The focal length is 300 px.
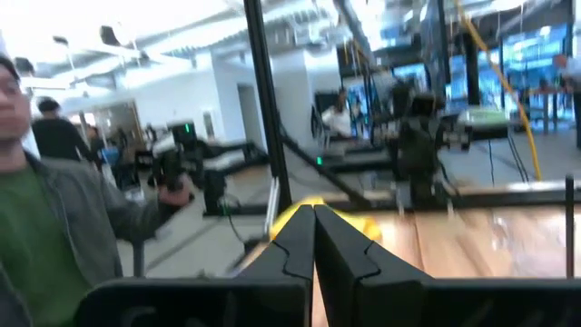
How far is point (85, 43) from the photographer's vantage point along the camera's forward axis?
423.3cm

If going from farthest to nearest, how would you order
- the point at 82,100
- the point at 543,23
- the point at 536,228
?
1. the point at 82,100
2. the point at 543,23
3. the point at 536,228

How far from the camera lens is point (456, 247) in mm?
526

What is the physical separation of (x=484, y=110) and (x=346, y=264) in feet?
3.918

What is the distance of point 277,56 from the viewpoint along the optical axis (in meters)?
4.789

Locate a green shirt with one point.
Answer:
(44, 242)

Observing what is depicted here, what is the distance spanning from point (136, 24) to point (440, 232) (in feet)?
16.593

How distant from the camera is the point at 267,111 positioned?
82.5cm

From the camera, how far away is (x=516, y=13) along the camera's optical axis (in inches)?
166.49

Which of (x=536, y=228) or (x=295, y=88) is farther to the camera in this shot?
(x=295, y=88)

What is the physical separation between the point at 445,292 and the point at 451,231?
642 mm

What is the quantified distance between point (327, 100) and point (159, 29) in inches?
110.07

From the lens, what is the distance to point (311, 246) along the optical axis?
73 mm

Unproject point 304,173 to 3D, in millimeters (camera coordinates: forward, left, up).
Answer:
(861, -45, -22)

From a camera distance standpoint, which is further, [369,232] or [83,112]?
[83,112]

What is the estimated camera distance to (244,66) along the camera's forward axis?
16.419ft

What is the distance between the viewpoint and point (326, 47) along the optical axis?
4756 mm

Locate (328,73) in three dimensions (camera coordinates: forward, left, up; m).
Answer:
(4.827, -0.641, 1.512)
